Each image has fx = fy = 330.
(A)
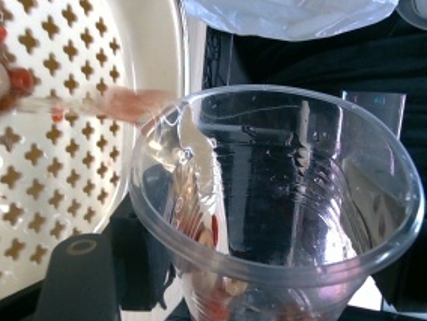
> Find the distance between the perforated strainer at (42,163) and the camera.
About 120mm.
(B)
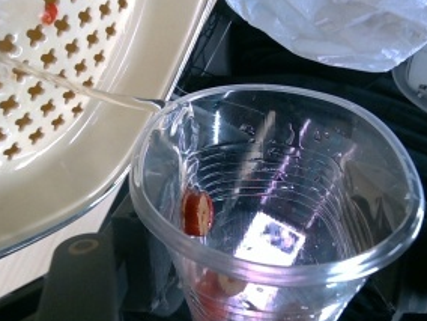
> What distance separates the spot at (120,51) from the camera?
I'd say 152mm.
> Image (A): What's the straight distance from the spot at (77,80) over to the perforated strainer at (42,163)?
About 35mm apart.
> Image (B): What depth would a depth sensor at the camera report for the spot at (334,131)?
106mm from the camera.
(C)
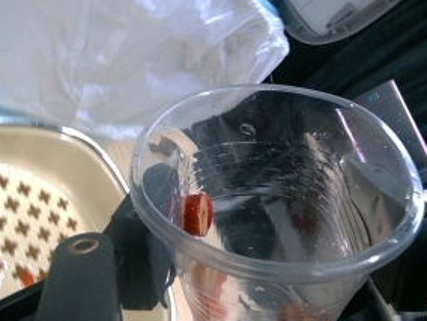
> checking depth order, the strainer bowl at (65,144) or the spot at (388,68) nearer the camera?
I'd say the strainer bowl at (65,144).
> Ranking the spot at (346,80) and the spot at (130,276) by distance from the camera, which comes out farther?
The spot at (346,80) is more distant.
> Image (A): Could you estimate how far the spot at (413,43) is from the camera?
Its depth is about 2279mm.
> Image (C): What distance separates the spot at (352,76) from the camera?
Estimated at 2354mm.
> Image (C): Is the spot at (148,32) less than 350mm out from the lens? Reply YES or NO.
YES
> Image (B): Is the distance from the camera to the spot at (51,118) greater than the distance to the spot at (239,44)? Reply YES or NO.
NO
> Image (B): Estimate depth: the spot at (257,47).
About 2418mm.
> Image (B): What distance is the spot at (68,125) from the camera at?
Somewhere near 147mm.
